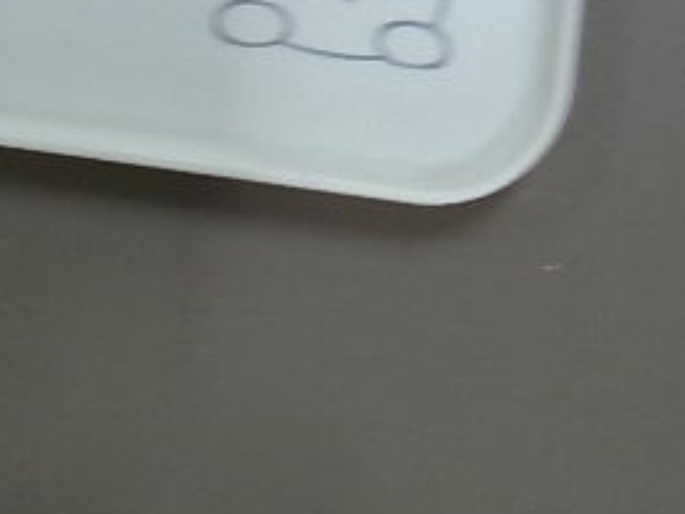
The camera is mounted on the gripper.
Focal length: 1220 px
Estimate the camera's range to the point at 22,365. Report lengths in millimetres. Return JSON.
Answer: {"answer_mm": 304}
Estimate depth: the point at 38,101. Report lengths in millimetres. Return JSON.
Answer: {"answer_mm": 308}
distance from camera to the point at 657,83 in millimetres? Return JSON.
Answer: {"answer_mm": 319}
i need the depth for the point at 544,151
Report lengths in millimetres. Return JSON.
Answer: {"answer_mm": 316}
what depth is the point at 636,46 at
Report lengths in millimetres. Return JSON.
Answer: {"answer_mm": 320}
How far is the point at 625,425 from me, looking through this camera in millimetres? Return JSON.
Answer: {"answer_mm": 312}
